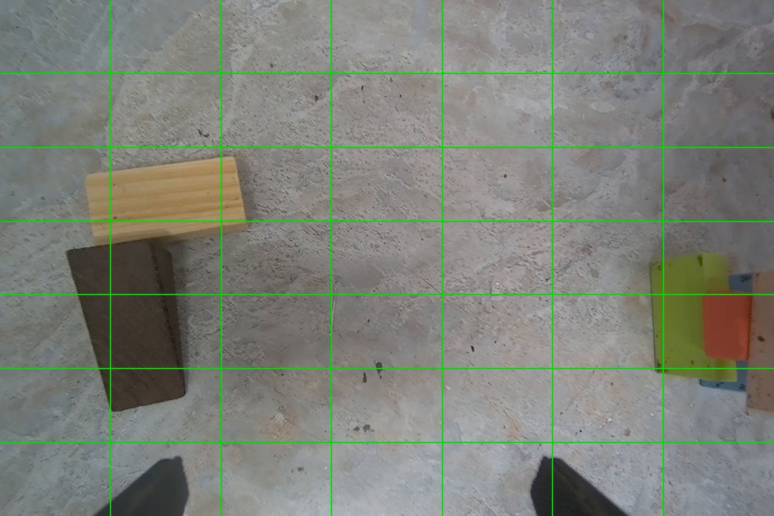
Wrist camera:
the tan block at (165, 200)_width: 30 millimeters
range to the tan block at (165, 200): 158 millimeters
